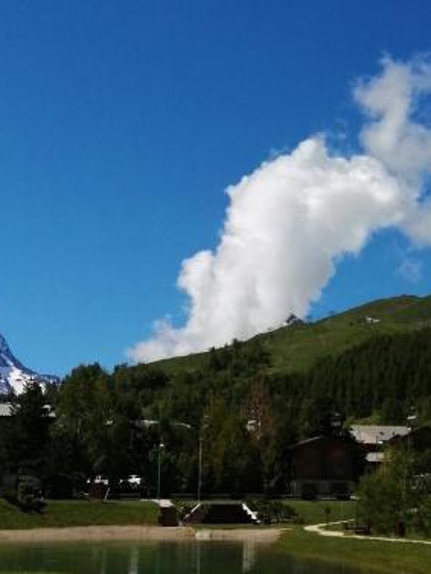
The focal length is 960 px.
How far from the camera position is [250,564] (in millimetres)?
70574

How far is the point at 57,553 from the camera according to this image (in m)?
76.3

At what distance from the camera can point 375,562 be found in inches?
2679

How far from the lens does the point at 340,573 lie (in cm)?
6296

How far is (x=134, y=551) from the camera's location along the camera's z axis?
79900 mm

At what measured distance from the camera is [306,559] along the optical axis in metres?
74.5

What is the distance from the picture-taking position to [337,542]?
262 ft

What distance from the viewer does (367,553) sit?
7141cm

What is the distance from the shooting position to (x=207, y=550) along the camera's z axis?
8240 cm

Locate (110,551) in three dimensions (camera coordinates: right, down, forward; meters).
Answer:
(-8.22, 20.75, 79.32)
